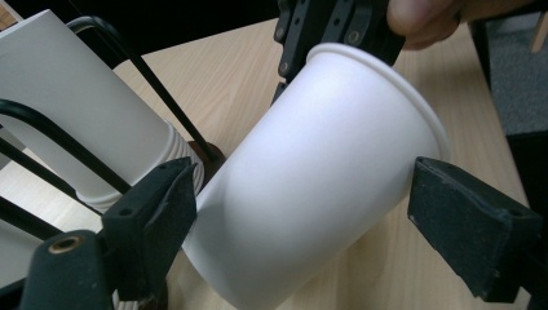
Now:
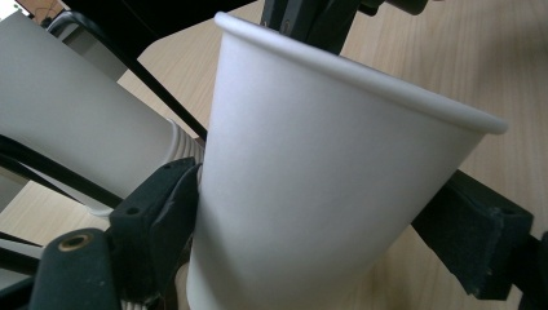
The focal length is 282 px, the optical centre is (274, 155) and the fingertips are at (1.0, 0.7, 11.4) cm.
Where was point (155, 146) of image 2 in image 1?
[151, 146]
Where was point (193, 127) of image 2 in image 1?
[189, 130]
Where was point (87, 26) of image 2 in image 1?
[105, 28]
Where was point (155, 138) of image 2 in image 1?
[152, 138]
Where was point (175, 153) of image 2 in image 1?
[168, 154]
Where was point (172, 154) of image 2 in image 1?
[166, 155]
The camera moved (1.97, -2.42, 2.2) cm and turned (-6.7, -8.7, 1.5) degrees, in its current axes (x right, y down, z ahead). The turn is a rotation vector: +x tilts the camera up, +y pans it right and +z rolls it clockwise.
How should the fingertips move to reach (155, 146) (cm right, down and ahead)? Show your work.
Match in image 1: (151, 146)
Lens distortion: small
Without the rotation = (151, 146) rotated by (6.7, 8.7, -1.5) degrees = (198, 117)
Disparity in x = 198 − 155 = 43 px
Pixels from centre = 198 − 274 = -76 px
Depth = (focal length × move right − pixels from centre × move ahead) / disparity = (282 × 1.97 − (-76) × 2.2) / 43 = (555.54 − (-167.2)) / 43 = 722.74 / 43 = 16.8 cm
Right of the camera = (x − centre x) × depth / focal length = (155 − 274) × 16.8 / 282 = -7.1 cm
Down from the camera = (y − centre y) × depth / focal length = (146 − 155) × 16.8 / 282 = -0.5 cm
From the fingertips = (right, down, depth) − fingertips = (-7.1, -0.5, 16.8) − (1.0, 0.7, 11.4) = (-8.1, -1.2, 5.4) cm
Would the fingertips close on that exact spot? no
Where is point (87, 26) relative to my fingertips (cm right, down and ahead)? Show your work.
Match in image 1: (105, 28)
Lens distortion: small
Without the rotation = (105, 28) rotated by (6.7, 8.7, -1.5) degrees = (147, 2)
Disparity in x = 147 − 87 = 60 px
Pixels from centre = 147 − 274 = -127 px
Depth = (focal length × move right − pixels from centre × move ahead) / disparity = (282 × 1.97 − (-127) × 2.2) / 60 = (555.54 − (-279.4)) / 60 = 834.94 / 60 = 13.9 cm
Right of the camera ≈ -9.4 cm
Down from the camera ≈ -6.4 cm
From the fingertips = (right, down, depth) − fingertips = (-9.4, -6.4, 13.9) − (1.0, 0.7, 11.4) = (-10.4, -7.1, 2.5) cm
Would the fingertips close on that exact spot? no
